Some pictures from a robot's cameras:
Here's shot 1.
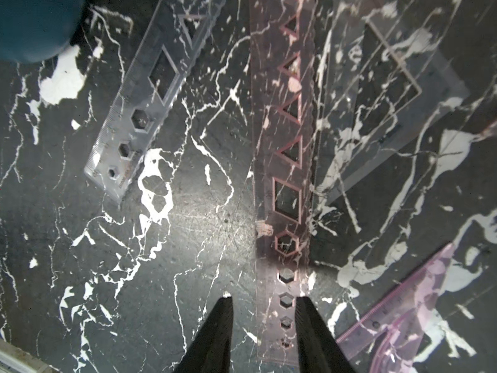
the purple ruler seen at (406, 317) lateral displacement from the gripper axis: Right by 7.6 centimeters
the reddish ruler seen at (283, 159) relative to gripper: Right by 0.4 centimeters / up by 4.9 centimeters / forward by 4.8 centimeters
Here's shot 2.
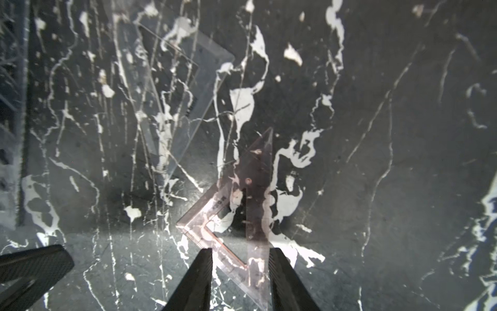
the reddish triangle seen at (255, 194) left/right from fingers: Right by 0.4 centimeters
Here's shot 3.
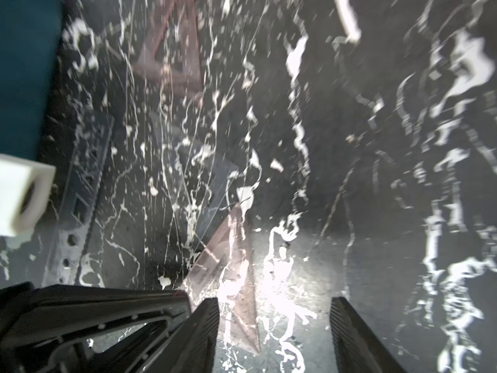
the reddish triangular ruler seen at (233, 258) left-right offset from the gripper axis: Left by 4.1 centimeters
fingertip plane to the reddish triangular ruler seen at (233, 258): 7.1 centimeters
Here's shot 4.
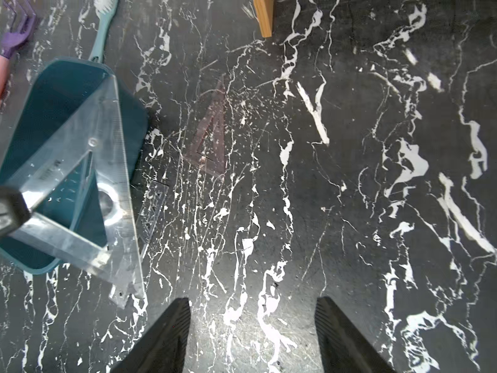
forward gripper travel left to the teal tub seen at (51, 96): 28.7 centimeters
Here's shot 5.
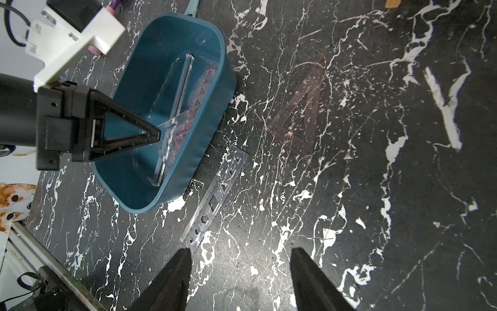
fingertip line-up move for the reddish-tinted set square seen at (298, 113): Right by 6.8 centimeters / up by 3.5 centimeters
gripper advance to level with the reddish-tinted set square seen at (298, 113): 16.5 centimeters
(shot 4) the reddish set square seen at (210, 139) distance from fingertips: 22.5 centimeters
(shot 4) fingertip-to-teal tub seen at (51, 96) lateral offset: Left by 32.3 centimeters
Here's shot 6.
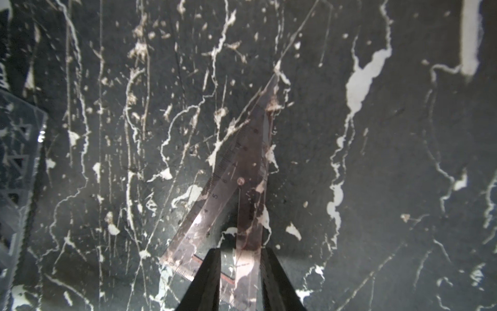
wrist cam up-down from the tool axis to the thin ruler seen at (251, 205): Up by 2.1 centimeters
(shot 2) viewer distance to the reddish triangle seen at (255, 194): 11.1 centimeters
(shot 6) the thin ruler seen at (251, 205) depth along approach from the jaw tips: 1.6 centimeters
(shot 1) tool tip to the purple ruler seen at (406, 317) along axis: 1.6 centimeters
